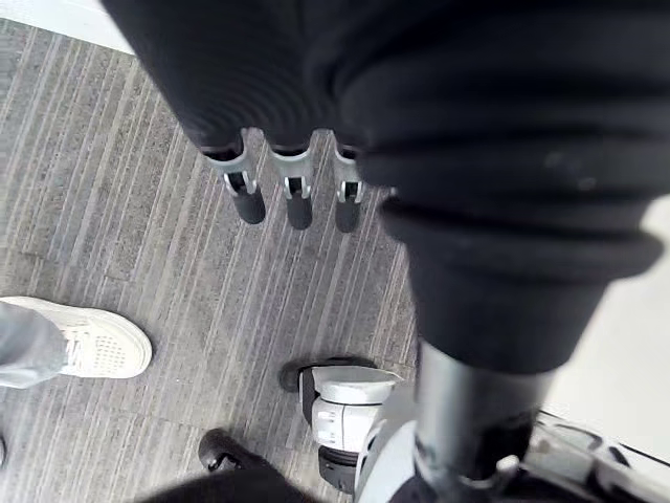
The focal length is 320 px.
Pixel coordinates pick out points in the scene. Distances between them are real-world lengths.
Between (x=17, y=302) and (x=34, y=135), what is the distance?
0.258 metres

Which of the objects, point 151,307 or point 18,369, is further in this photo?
point 151,307

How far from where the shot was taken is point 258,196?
0.168 m

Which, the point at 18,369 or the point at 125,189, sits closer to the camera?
the point at 18,369

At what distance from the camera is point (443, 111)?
5.7cm

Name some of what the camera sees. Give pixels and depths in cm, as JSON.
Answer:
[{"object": "striped floor", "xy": [158, 210], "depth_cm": 51.4}]

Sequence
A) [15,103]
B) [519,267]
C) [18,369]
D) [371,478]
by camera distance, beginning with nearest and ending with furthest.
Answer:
[519,267] < [371,478] < [18,369] < [15,103]

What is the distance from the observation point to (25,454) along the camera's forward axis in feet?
1.551

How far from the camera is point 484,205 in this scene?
0.060 m

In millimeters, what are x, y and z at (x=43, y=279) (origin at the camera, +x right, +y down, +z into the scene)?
(-467, 30, 481)

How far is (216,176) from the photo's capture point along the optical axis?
533mm

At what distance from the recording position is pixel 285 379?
538 mm

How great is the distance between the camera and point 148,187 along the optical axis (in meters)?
0.512

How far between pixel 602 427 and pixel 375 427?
13.06 inches

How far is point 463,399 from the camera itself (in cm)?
8.2

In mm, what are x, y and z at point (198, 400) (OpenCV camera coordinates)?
(-244, 231, 517)

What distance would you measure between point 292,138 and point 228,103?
0.067 feet
